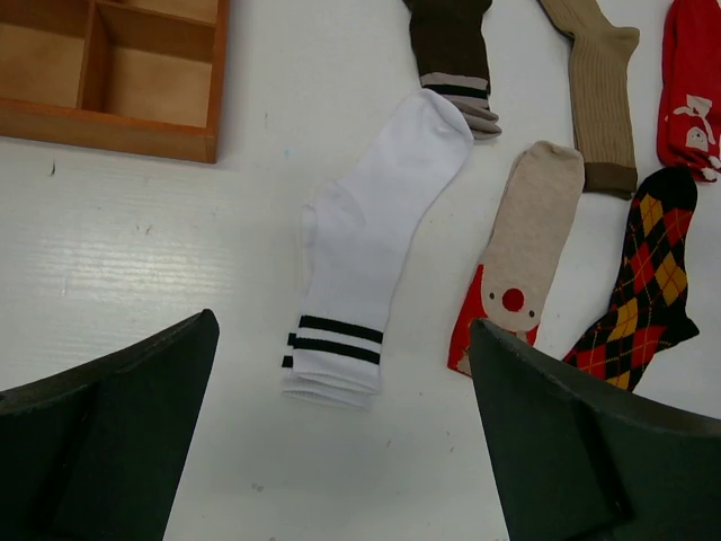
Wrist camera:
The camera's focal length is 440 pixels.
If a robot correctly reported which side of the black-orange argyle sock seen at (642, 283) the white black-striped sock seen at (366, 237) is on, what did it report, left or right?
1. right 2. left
2

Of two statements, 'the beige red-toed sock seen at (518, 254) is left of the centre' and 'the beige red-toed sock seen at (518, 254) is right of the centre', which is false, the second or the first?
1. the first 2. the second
1

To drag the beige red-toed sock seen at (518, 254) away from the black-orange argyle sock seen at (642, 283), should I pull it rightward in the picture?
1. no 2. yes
1

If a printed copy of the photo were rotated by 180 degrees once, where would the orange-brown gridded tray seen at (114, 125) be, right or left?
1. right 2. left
1

